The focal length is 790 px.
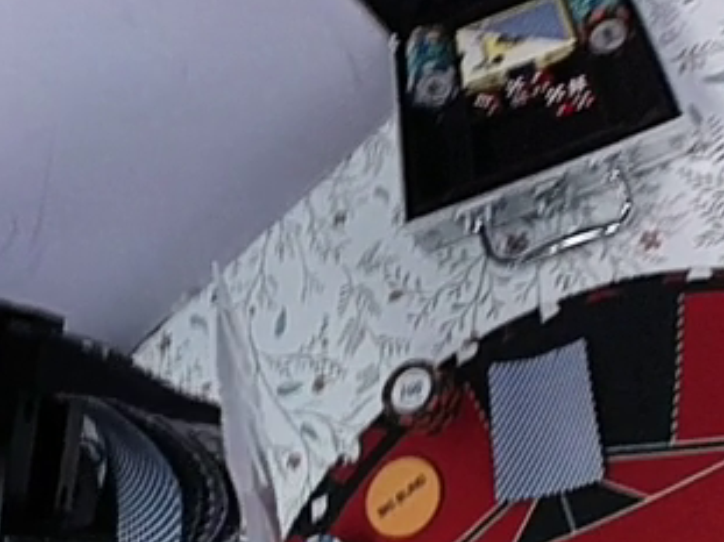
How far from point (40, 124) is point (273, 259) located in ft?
0.724

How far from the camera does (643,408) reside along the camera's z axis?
1.332ft

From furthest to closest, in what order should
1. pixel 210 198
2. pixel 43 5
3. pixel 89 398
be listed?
1. pixel 210 198
2. pixel 43 5
3. pixel 89 398

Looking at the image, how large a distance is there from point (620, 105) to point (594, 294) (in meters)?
0.135

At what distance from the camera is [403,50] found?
25.01 inches

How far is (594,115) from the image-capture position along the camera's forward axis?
0.516 meters

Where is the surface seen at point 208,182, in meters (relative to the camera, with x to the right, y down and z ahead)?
(-0.136, -0.078, 0.692)

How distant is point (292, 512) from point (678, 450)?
0.245m

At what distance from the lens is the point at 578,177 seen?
49.0 centimetres

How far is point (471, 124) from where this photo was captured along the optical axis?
0.575 metres

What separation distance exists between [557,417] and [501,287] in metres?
0.105

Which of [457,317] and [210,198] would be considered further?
[210,198]

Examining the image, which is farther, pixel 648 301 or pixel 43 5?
pixel 43 5

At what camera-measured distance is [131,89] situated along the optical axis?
2.012 feet

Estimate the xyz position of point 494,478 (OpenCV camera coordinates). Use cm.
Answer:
(7.6, 11.6, 43.4)

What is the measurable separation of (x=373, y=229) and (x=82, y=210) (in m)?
0.256

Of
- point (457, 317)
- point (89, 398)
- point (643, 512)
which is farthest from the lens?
point (457, 317)

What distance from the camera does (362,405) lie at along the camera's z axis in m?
0.514

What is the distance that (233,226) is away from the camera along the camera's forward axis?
72.8 cm

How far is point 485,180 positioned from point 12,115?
37.0cm

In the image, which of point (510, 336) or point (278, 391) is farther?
point (278, 391)

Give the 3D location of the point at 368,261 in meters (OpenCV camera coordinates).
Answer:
(0.005, -0.007, 0.581)

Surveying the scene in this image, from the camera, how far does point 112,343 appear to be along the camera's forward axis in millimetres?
745
